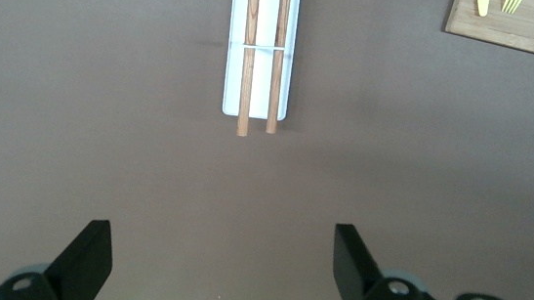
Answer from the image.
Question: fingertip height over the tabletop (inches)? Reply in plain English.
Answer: The tool tip's height over the tabletop is 18.7in.

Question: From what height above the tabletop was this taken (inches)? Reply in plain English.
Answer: The lens's height over the tabletop is 24.7in.

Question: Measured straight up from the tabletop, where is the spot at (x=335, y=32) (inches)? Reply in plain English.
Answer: The spot at (x=335, y=32) is 0.0in above the tabletop.

